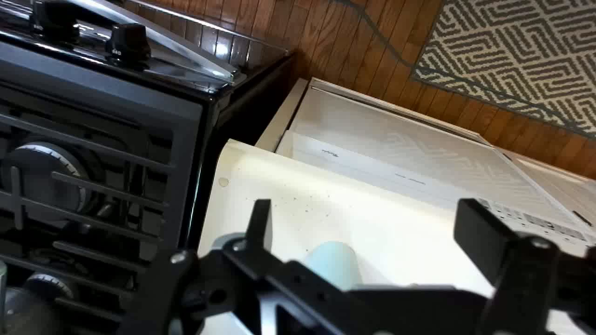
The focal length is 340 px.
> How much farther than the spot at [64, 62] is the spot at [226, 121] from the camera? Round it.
~4 in
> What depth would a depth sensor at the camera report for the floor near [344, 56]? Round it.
~47 in
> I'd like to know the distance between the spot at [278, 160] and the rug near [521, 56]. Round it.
~45 in
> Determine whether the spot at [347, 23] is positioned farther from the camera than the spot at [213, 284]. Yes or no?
yes
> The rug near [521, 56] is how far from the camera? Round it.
~45 in
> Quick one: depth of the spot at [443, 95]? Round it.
~48 in
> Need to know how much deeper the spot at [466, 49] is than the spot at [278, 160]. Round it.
~30 in
